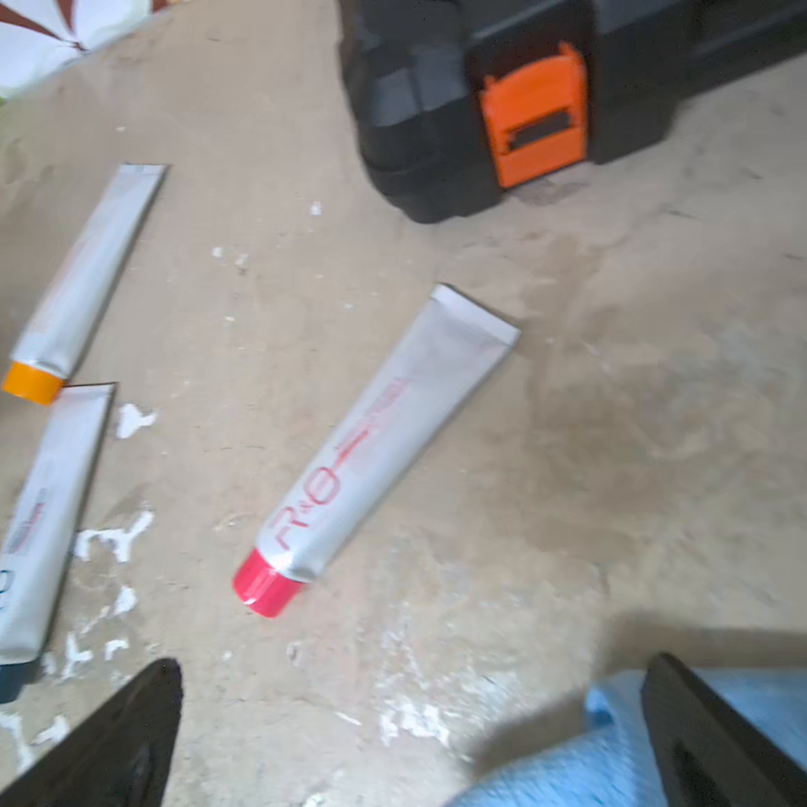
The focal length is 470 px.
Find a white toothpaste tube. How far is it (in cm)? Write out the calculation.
Position in the image: (456, 340)
Edges: (258, 612), (481, 307)
Size in pixels = sqrt((481 - 258)^2 + (612 - 307)^2) = 378 px
Real size ≈ 16.3 cm
Depth = focal length * real size / size in pixels = 470 * 16.3 / 378 = 20.3 cm
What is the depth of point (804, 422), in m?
0.173
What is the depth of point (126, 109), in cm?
36.8
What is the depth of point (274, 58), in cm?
32.1
